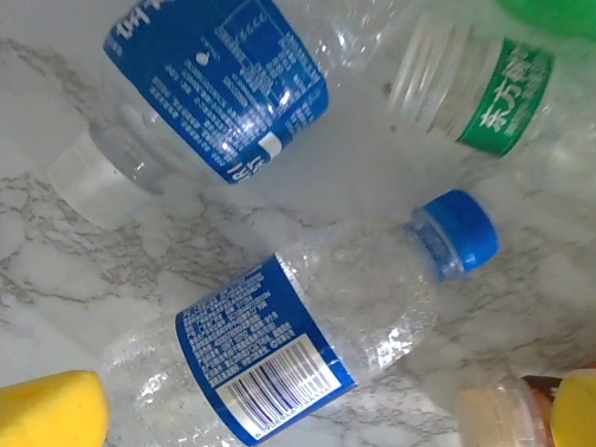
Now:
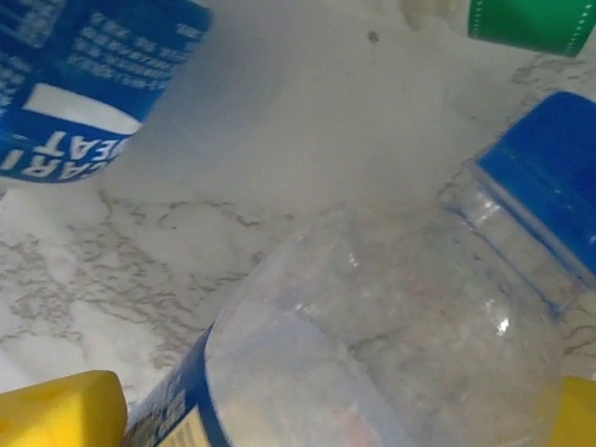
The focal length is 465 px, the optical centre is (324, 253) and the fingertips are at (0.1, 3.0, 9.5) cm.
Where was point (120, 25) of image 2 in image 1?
[310, 109]
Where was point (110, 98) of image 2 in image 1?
[284, 142]
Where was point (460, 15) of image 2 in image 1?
[456, 133]
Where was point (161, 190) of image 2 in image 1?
[249, 198]
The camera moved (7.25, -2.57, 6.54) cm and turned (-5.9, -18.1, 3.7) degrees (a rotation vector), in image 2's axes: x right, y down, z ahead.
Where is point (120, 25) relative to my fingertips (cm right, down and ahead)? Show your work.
In image 1: (310, 109)
Lens distortion: small
Corrected for the turn = (310, 109) rotated by (5.9, 18.1, -3.7) degrees = (451, 44)
Disparity in x = 451 - 120 = 331 px
Pixels from centre = 451 - 324 = 127 px
Depth = (focal length × move right - pixels from centre × move ahead) / disparity = (465 × 7.25 - 127 × 6.54) / 331 = (3371.25 - 830.58) / 331 = 2540.67 / 331 = 7.7 cm
Right of the camera = (x - centre x) × depth / focal length = (120 - 324) × 7.7 / 465 = -3.4 cm
Down from the camera = (y - centre y) × depth / focal length = (25 - 253) × 7.7 / 465 = -3.8 cm
Offset = (right, down, depth) - fingertips = (-3.4, -3.8, 7.7) - (0.1, 3.0, 9.5) = (-3.5, -6.8, -1.8) cm
If I closed now, would that point be between the fingertips? no
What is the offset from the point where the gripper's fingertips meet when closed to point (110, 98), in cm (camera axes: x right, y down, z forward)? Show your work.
In image 1: (284, 142)
Lens distortion: small
Corrected for the turn = (284, 142) rotated by (5.9, 18.1, -3.7) degrees = (425, 85)
Disparity in x = 425 - 110 = 315 px
Pixels from centre = 425 - 324 = 101 px
Depth = (focal length × move right - pixels from centre × move ahead) / disparity = (465 × 7.25 - 101 × 6.54) / 315 = (3371.25 - 660.54) / 315 = 2710.71 / 315 = 8.6 cm
Right of the camera = (x - centre x) × depth / focal length = (110 - 324) × 8.6 / 465 = -4.0 cm
Down from the camera = (y - centre y) × depth / focal length = (98 - 253) × 8.6 / 465 = -2.9 cm
Offset = (right, down, depth) - fingertips = (-4.0, -2.9, 8.6) - (0.1, 3.0, 9.5) = (-4.1, -5.9, -0.9) cm
If I closed now, would that point be between the fingertips? no
